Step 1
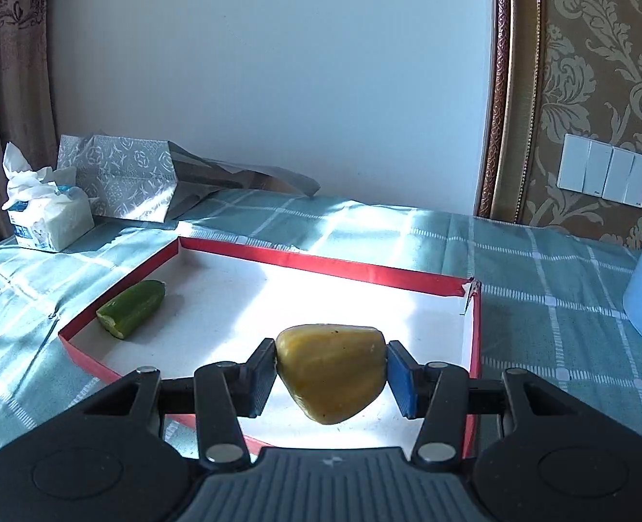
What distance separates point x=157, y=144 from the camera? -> Approx. 44.1 cm.
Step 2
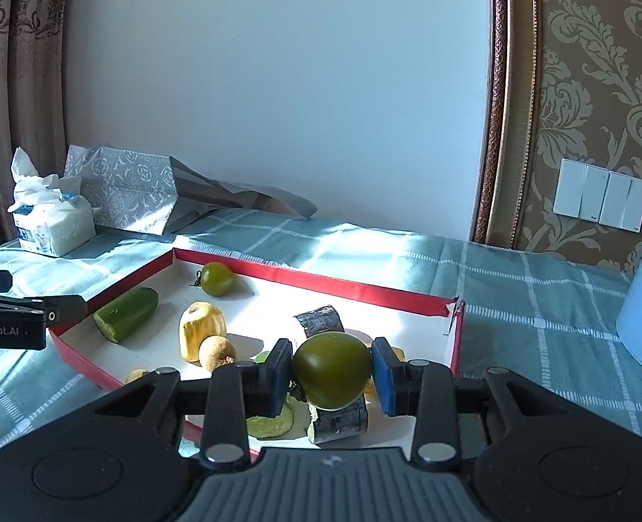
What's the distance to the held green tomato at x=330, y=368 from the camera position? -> Approx. 11.7 cm.
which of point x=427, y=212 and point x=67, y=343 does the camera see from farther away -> Point x=427, y=212.
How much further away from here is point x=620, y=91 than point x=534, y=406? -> Approx. 29.7 cm.
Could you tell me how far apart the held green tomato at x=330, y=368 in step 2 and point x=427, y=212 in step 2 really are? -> Approx. 58.3 cm.
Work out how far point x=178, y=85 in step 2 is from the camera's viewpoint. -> Approx. 75.3 cm.
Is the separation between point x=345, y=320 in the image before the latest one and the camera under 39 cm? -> Yes.
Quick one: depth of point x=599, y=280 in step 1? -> Approx. 34.4 cm.
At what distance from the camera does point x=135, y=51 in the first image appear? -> Approx. 71.3 cm.
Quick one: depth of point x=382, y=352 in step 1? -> Approx. 13.3 cm.
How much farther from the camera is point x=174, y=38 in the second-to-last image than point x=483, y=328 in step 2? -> 34.6 cm.
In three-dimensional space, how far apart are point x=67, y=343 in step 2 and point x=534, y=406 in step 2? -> Approx. 34.4 cm.
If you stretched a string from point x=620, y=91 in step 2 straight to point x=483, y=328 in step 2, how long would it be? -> Approx. 45.1 cm.
